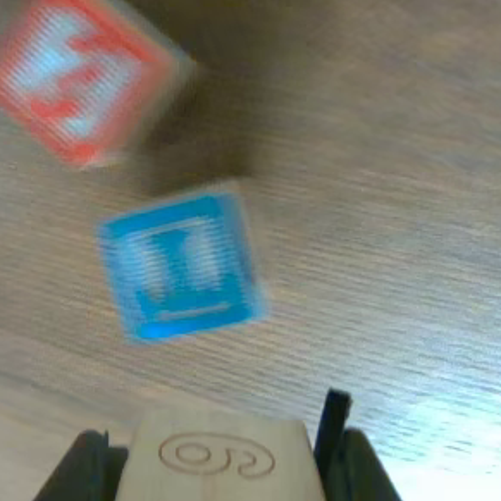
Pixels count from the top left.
Q1. Quick one: is the blue cube at x=179, y=260 under 3 inches wide?
[a] Yes
[b] No
A1. [a] Yes

Q2. Give me the range from the camera to the blue cube at x=179, y=260.
[a] 3 inches
[b] 5 inches
[c] 2 inches
A2. [b] 5 inches

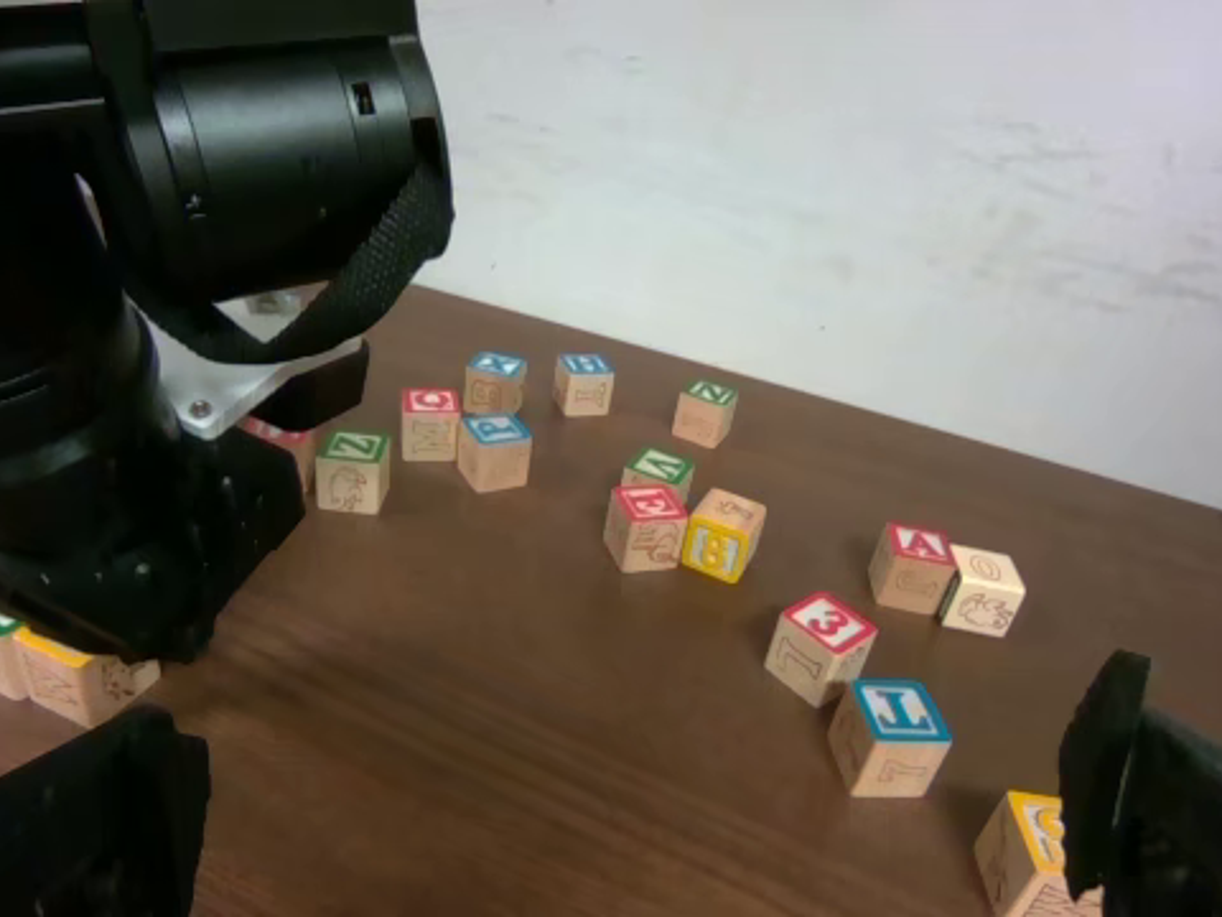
Q3. Quick one: is the blue-lettered cube at x=495, y=444 under 0.9 inches wide?
[a] No
[b] Yes
A3. [a] No

Q4. Give me the range from the camera to the yellow-faced cube at x=729, y=520.
[a] 10 inches
[b] 16 inches
A4. [b] 16 inches

